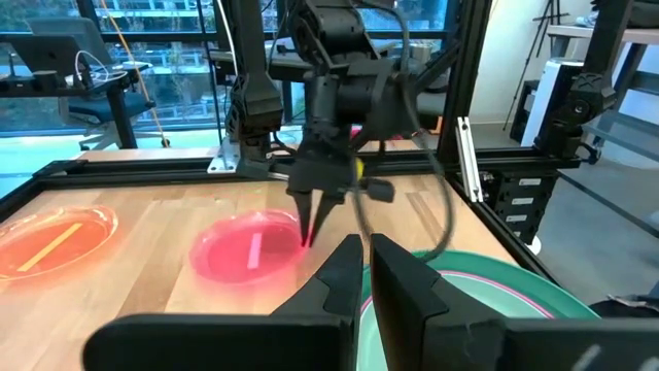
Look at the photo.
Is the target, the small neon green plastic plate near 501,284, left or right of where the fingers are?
right
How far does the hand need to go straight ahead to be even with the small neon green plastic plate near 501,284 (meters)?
0.205
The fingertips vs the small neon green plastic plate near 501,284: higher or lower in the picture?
higher
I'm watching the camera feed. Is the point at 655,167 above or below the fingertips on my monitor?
above
